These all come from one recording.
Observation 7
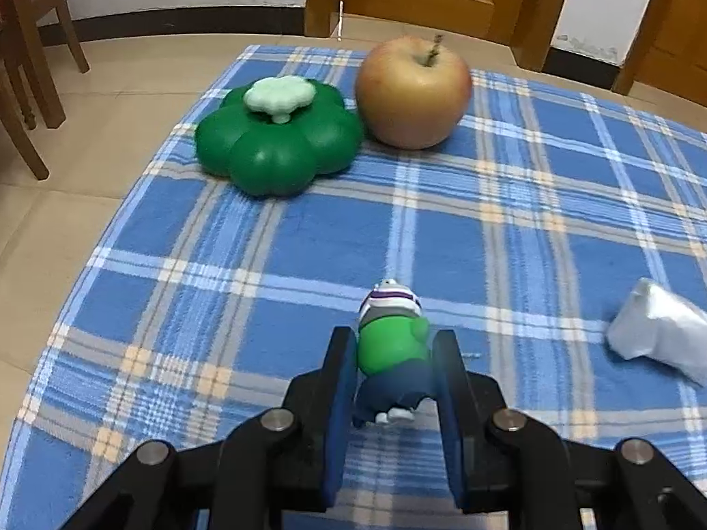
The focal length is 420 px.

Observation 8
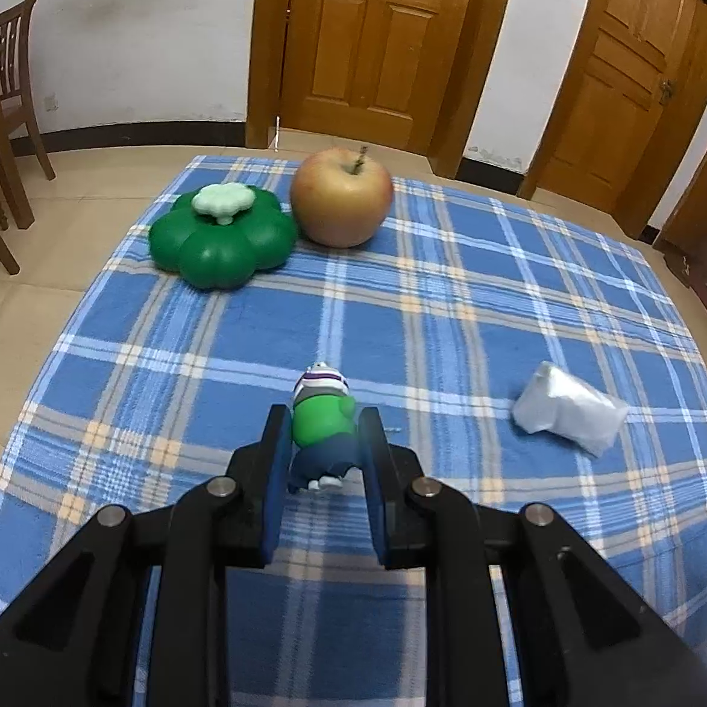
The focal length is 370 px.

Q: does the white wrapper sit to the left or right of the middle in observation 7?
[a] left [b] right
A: b
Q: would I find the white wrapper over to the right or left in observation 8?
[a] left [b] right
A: b
